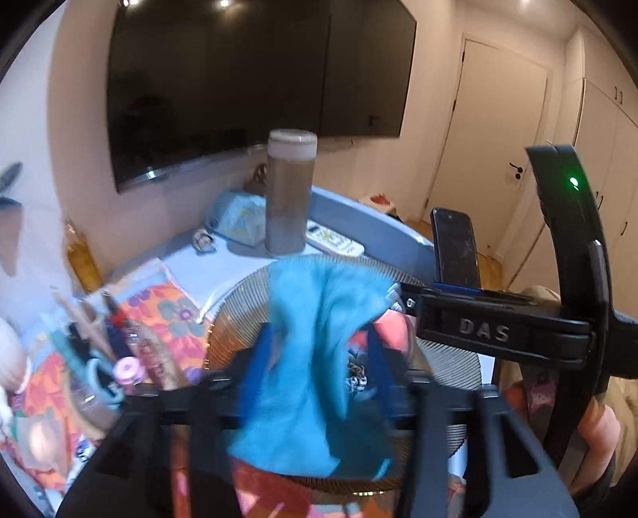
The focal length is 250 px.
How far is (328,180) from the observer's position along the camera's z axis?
77.6 centimetres

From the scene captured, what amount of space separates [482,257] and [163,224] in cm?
263.8

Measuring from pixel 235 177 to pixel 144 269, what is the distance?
0.869ft

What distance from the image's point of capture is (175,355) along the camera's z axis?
231 mm

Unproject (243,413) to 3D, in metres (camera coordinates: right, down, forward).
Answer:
(-0.024, 0.048, 0.066)

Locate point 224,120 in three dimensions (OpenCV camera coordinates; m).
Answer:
(-0.130, -0.205, 0.286)

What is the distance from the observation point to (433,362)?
256 mm

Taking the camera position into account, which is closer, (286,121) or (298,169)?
(298,169)

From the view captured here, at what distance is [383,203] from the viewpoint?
42.70 inches

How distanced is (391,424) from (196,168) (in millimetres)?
463

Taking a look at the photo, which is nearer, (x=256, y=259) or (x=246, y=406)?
(x=246, y=406)

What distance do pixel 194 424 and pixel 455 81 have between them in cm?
251.4

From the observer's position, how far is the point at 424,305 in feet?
0.31

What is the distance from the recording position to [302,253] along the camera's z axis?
1.378ft

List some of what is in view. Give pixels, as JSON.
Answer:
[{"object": "teal drawstring pouch", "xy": [311, 359]}]

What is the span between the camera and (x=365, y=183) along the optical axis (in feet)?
3.40

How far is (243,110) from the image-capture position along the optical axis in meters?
0.30
